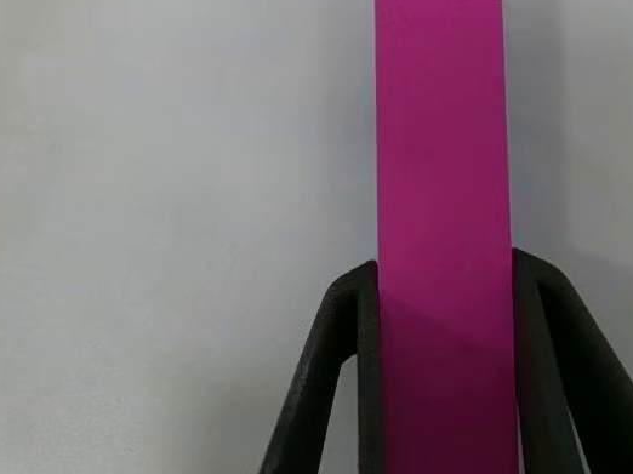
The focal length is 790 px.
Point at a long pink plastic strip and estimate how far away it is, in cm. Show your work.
Pixel: (443, 180)
Edges: (379, 279), (511, 275)
Span in pixels = √((511 − 379)² + (279 − 275)²) = 132 px
Physical span ≈ 1.9 cm
Depth = focal length × physical span / span in pixels = 790 × 1.9 / 132 = 11.4 cm
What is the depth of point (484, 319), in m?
0.116
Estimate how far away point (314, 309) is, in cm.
13.5
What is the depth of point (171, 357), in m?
0.135
